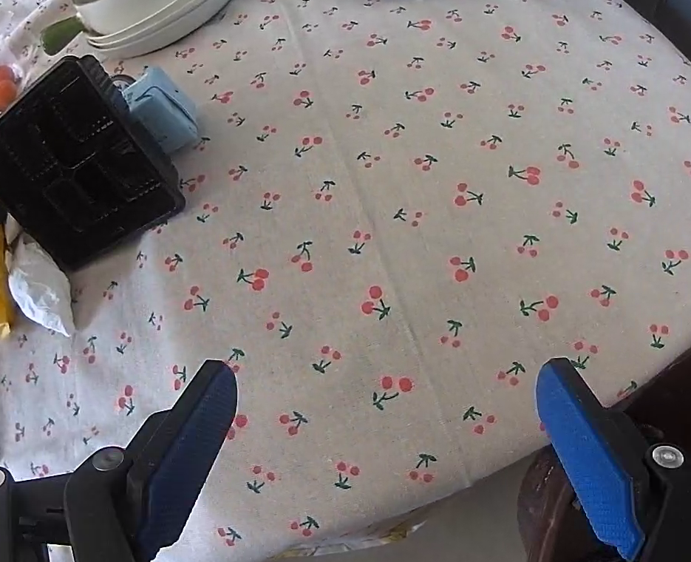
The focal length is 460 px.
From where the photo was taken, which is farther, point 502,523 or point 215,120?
point 502,523

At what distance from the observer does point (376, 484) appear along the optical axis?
179 millimetres

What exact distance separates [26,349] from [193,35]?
0.958ft

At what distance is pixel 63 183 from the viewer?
232 millimetres

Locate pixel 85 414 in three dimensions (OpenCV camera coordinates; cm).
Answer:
(-15.8, 8.3, 23.5)

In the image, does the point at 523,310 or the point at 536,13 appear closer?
the point at 523,310

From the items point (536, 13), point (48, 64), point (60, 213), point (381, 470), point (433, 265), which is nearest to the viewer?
point (381, 470)

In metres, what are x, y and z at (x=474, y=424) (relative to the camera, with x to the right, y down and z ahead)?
(0.053, 0.061, 0.179)

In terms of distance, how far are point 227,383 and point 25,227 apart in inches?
8.98

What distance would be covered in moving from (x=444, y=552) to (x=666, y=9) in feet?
2.047

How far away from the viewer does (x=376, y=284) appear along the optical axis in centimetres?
21.5

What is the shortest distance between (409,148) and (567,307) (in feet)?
0.400

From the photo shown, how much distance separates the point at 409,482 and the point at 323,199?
0.491ft

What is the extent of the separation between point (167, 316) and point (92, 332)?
0.066 m

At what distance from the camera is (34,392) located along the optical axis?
25.1cm

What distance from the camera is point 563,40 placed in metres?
0.258

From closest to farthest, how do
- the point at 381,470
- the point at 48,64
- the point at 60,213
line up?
the point at 381,470 → the point at 60,213 → the point at 48,64

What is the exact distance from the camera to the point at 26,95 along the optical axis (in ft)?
0.611

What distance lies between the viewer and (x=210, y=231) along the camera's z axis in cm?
25.2

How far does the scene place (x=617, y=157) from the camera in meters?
0.214

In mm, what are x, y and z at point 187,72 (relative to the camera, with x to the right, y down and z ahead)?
(-131, -164, 324)

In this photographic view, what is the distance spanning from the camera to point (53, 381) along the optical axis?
250 millimetres
